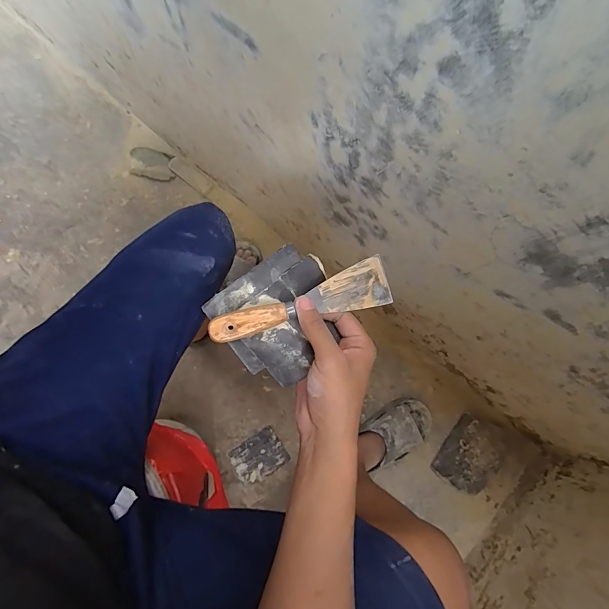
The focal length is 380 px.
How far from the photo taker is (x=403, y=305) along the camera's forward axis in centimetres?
76.8

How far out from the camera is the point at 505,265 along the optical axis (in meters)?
0.45

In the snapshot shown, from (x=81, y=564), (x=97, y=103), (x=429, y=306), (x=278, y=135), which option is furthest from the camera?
(x=97, y=103)

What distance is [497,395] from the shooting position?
0.79 meters

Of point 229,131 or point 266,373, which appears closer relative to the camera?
point 229,131

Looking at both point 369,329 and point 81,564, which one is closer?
point 81,564

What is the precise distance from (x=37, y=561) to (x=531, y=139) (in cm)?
49.0

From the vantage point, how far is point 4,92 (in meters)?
1.09

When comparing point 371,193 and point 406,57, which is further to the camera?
point 371,193

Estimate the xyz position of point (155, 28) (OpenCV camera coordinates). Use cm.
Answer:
(-23.3, -43.2, 59.9)

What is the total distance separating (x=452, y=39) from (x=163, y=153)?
0.91 meters

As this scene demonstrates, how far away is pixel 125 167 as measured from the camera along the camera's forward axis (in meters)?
1.02

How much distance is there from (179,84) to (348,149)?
41.3cm

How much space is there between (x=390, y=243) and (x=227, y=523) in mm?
447

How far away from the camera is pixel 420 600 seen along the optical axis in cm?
33.7

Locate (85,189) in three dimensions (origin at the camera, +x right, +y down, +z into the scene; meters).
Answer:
(-0.585, -0.308, 1.023)

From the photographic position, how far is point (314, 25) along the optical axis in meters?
0.37

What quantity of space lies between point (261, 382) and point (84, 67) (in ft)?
3.16

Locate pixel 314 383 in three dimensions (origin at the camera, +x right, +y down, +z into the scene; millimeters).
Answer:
(9, 68, 329)

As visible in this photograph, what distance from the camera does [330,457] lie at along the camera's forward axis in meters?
0.33

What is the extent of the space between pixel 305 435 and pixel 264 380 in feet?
1.87

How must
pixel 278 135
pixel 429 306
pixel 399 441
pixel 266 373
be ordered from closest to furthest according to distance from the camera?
1. pixel 278 135
2. pixel 429 306
3. pixel 399 441
4. pixel 266 373

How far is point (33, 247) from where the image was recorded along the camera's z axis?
3.210 ft
